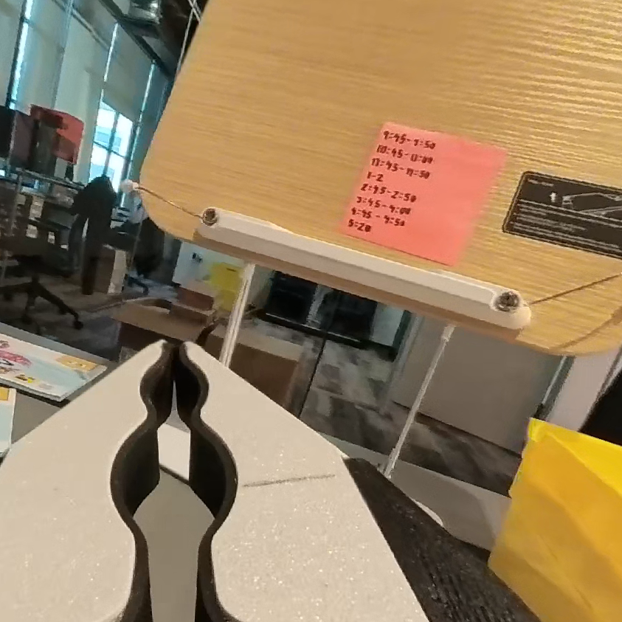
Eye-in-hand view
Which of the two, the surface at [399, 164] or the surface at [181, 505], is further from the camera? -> the surface at [399, 164]
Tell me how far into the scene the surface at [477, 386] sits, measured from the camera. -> 4356 millimetres
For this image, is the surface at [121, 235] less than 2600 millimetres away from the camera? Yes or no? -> no
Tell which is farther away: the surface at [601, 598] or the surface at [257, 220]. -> the surface at [257, 220]
